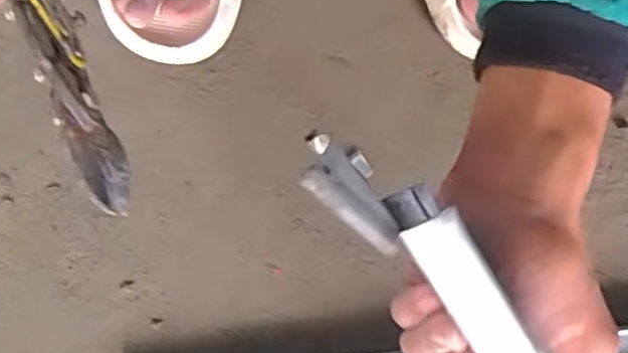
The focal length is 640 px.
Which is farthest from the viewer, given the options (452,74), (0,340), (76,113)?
(452,74)

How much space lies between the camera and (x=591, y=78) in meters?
0.26

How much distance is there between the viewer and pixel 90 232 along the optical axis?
47.8 cm

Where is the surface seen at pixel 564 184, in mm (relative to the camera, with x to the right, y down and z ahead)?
(96, 4, 256)

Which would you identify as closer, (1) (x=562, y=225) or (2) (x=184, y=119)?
(1) (x=562, y=225)

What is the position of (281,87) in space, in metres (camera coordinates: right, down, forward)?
(-0.027, -0.070, 0.512)

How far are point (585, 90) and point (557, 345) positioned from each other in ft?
0.33

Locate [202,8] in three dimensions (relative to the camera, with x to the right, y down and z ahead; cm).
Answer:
(-8.4, -12.4, 47.2)

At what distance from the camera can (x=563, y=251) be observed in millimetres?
244

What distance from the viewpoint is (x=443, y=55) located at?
52.1 centimetres

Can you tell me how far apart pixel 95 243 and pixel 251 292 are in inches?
4.98

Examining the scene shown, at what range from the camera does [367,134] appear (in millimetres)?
507

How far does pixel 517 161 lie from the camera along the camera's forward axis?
26.2 cm

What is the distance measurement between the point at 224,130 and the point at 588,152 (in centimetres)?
30.6

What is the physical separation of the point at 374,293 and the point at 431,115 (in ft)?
0.48

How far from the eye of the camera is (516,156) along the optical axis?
0.863 ft

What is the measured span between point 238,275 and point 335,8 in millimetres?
230

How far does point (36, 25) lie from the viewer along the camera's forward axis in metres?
0.28

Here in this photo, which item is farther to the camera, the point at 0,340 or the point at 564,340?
the point at 0,340

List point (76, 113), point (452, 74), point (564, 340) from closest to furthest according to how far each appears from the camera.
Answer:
point (564, 340) < point (76, 113) < point (452, 74)

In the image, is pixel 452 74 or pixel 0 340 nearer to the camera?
pixel 0 340

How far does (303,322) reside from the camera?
0.47m

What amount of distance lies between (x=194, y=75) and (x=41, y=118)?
4.88 inches
